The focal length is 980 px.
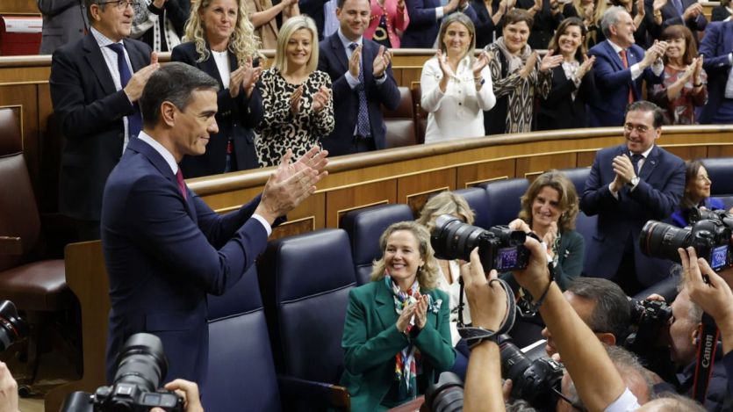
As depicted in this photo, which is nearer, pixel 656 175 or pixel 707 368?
pixel 707 368

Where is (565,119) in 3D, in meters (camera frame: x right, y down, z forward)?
(0.86, -0.38, 4.23)

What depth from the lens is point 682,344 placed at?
6.14 ft

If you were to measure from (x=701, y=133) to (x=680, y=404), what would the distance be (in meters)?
3.50

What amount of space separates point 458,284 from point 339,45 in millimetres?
1008

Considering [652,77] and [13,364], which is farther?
[652,77]

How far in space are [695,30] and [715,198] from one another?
2404 mm

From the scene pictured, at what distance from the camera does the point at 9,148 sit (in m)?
2.81

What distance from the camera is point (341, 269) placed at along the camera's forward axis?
2.56 m

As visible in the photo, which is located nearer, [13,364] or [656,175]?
[13,364]

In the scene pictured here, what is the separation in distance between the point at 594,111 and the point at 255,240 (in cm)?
284

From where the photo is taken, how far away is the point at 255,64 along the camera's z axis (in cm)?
295

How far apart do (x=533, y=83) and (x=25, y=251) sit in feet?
6.94

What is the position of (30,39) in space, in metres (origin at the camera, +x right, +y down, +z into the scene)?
(-1.32, -0.65, 3.84)

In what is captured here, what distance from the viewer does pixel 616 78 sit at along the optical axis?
4.18 metres

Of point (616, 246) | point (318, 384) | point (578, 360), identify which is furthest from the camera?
point (616, 246)

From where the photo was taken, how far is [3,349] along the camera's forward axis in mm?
1349

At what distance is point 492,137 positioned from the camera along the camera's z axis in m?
3.62

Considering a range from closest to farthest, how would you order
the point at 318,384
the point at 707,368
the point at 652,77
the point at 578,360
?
the point at 578,360 → the point at 707,368 → the point at 318,384 → the point at 652,77

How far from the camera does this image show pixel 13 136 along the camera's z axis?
9.26 feet

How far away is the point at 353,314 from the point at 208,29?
97 cm

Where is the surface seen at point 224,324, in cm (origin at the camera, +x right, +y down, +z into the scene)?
(-33, 28, 228)

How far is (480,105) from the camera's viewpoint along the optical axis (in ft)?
11.9
